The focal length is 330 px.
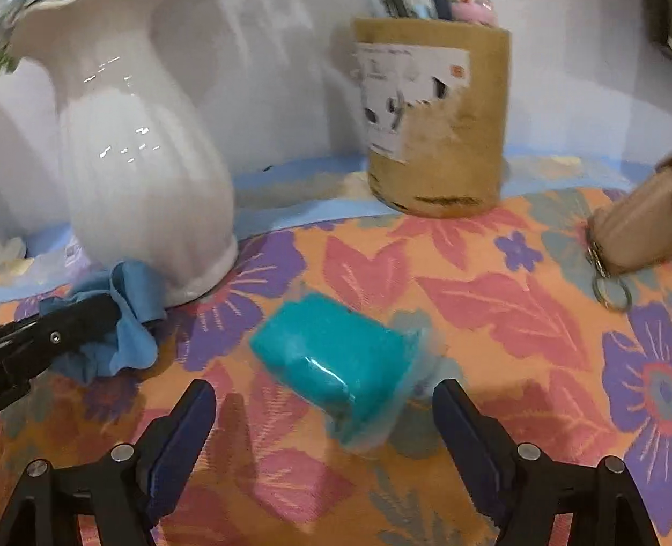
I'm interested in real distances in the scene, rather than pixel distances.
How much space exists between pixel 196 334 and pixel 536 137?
0.351 m

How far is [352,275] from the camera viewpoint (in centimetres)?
16.9

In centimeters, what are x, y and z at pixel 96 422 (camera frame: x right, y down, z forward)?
(-12.0, 7.3, 12.1)

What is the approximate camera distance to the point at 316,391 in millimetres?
120

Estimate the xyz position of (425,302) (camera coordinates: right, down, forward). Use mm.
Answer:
(43, 14, 154)

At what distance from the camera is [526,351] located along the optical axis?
5.08 inches

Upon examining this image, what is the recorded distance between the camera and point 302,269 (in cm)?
17.6

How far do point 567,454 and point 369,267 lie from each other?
13.2cm

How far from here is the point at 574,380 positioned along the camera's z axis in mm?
114

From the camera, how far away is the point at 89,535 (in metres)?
0.078

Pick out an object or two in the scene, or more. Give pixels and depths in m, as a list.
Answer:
- teal packet [334, 349]: 0.121 m

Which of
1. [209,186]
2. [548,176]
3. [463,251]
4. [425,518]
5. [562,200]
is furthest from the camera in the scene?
[548,176]

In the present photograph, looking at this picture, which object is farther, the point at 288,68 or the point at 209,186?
the point at 288,68

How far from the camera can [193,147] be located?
135 millimetres

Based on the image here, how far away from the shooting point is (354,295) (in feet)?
0.528

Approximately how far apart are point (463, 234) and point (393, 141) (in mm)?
67

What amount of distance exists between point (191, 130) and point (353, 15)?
0.577 feet

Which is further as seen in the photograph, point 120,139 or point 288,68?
point 288,68
